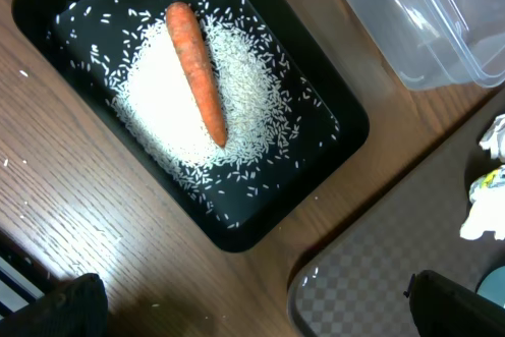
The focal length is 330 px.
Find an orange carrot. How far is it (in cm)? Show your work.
Position in the image: (182, 23)
Edges: (187, 79), (211, 70)
Size in the image = sqrt((211 - 187)^2 + (79 - 70)^2) = 26 px
Actual size ≈ 2.2 cm
Depth = focal length * actual size / size in the image = 330 * 2.2 / 26 = 27.9 cm
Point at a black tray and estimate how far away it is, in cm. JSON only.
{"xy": [333, 116], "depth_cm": 34.4}
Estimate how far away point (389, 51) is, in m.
0.347
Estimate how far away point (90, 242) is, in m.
0.298
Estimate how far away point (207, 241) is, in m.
0.323
